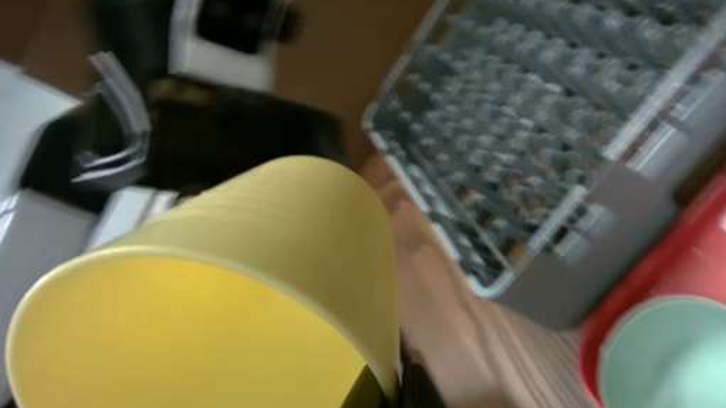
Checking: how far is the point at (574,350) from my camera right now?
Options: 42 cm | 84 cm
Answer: 42 cm
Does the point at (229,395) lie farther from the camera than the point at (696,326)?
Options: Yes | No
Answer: No
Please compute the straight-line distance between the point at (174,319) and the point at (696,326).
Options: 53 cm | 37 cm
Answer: 37 cm
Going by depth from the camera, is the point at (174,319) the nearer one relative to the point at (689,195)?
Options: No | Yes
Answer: Yes
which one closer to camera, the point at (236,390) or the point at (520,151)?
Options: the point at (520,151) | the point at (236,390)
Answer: the point at (236,390)
